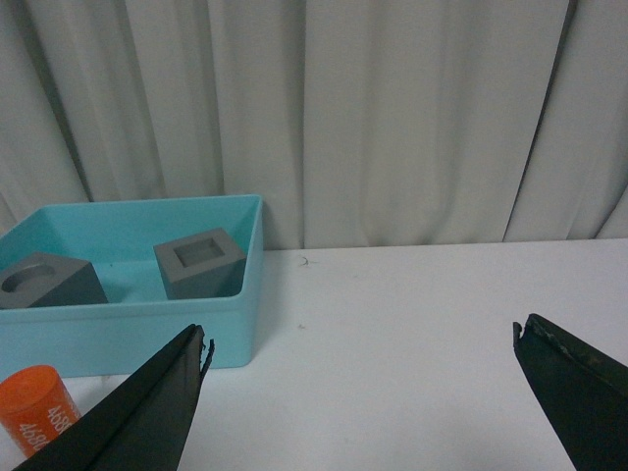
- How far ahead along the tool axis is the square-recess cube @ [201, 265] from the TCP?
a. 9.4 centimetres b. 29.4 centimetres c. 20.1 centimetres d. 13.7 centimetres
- b
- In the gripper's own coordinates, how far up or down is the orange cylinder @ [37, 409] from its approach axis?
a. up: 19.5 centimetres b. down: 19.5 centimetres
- b
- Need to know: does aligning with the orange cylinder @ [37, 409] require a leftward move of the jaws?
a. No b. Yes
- b
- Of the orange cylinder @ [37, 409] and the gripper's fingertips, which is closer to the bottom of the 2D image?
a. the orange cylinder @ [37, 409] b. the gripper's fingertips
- a
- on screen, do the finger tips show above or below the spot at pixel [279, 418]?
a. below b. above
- b
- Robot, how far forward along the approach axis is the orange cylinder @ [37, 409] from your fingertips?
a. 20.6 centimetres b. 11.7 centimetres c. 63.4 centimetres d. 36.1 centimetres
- b
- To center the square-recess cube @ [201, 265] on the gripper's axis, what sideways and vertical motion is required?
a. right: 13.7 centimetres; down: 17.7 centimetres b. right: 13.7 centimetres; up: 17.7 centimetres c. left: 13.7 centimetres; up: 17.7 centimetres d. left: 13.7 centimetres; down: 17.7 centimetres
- d
